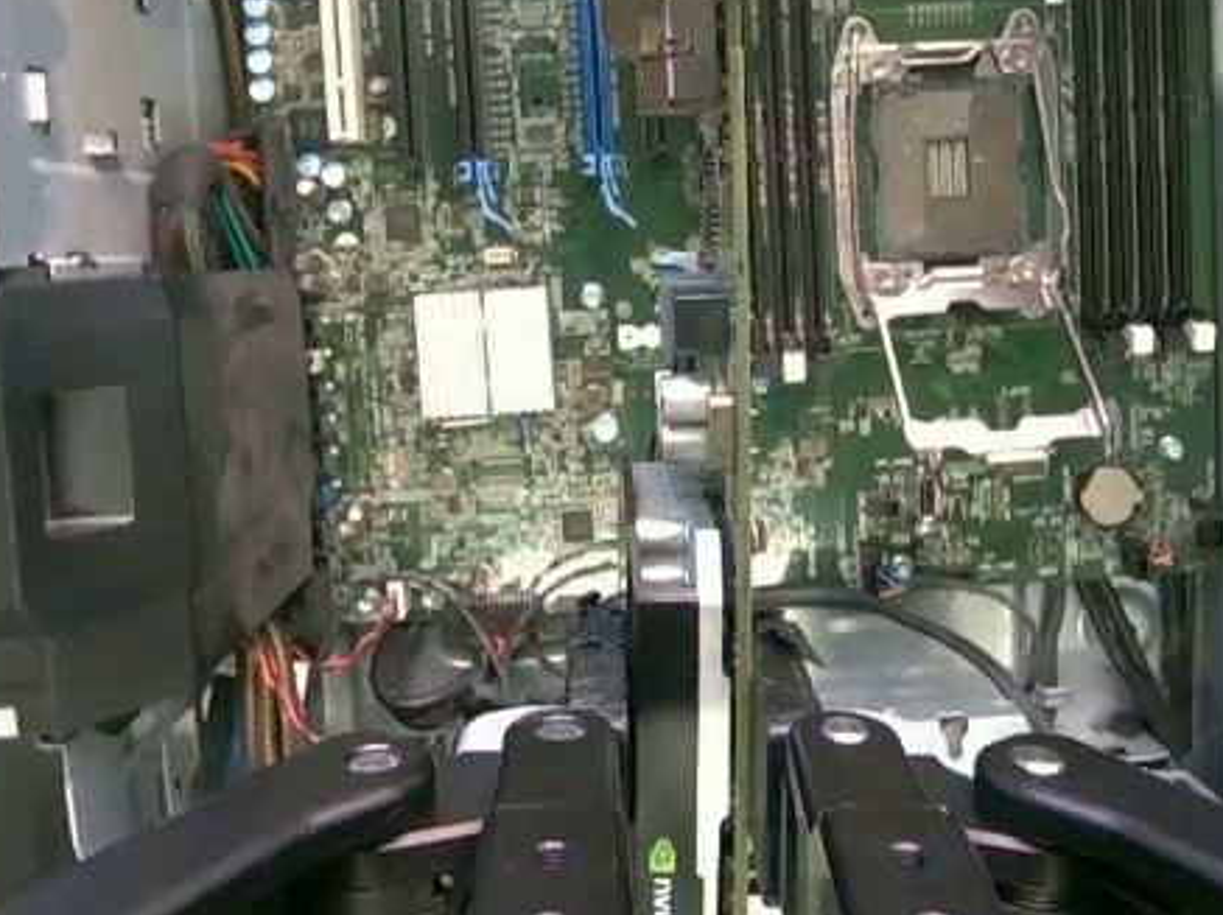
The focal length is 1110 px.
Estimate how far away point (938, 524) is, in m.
0.376
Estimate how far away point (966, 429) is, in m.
0.325
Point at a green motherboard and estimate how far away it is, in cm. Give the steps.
Position in the image: (493, 211)
Edges: (262, 142), (1207, 109)
Span in the image = sqrt((1207 - 262)**2 + (142 - 109)**2) = 946 px
Actual span ~ 31.2 cm
Depth = focal length * actual span / span in the image = 1110 * 31.2 / 946 = 36.6 cm
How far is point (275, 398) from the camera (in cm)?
31.6
